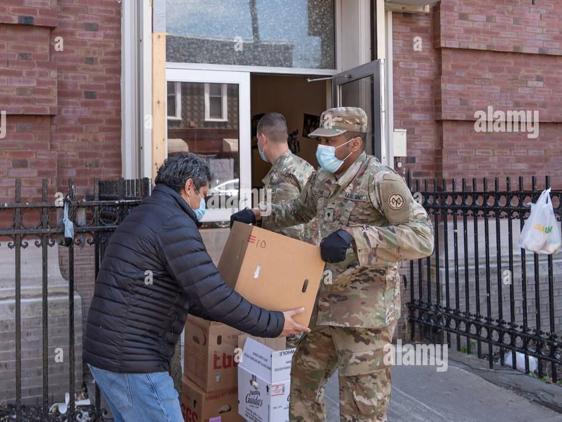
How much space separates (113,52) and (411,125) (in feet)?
11.2

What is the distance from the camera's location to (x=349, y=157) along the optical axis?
3438mm

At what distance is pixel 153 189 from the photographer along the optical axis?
2.88 meters

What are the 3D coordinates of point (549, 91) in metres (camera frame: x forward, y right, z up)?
(7.73, 3.25, 1.44)

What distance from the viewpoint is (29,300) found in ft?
16.1

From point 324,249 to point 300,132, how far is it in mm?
6295

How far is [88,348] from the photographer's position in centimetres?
271

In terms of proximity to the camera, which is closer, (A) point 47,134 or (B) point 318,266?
(B) point 318,266

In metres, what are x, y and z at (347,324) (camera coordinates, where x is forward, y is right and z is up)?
(3.19, 0.34, -0.59)

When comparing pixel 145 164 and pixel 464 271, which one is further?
pixel 464 271

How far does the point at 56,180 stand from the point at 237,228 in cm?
279

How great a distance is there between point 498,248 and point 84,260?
3.73 m

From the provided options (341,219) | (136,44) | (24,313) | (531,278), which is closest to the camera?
(341,219)

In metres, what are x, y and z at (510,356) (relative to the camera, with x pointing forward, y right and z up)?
(6.08, 2.23, -1.42)

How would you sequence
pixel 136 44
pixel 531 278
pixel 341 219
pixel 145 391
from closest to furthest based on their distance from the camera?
pixel 145 391
pixel 341 219
pixel 136 44
pixel 531 278

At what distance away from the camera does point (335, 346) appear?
3358 millimetres

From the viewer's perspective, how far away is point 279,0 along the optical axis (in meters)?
7.26

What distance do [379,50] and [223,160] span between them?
2.09m

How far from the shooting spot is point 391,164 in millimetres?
6974

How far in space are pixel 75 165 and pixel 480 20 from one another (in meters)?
4.94

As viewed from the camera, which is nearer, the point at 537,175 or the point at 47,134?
the point at 47,134

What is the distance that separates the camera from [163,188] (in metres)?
2.81

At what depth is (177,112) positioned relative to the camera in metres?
6.62
